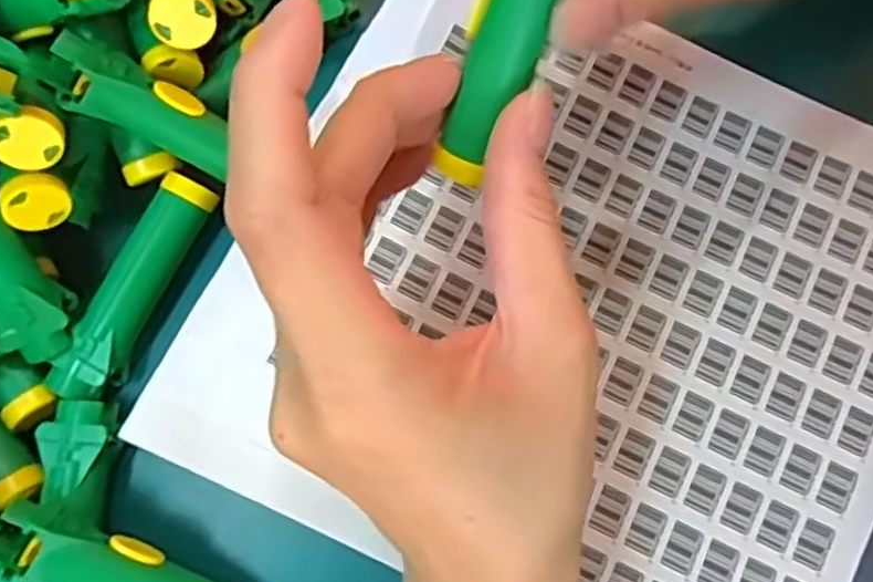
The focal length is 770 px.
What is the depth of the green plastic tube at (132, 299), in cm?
26.2
